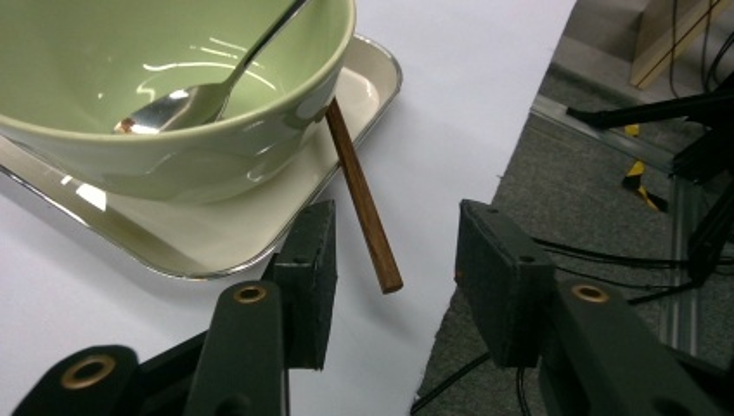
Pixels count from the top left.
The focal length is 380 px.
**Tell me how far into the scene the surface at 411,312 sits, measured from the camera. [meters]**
0.140 meters

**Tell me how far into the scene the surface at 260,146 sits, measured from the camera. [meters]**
0.106 meters

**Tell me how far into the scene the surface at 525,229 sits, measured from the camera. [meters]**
0.924 meters

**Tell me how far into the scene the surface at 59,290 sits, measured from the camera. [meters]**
0.126 meters

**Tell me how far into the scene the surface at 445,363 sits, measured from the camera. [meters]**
0.745 meters

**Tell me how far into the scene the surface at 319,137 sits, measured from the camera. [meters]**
0.176 meters

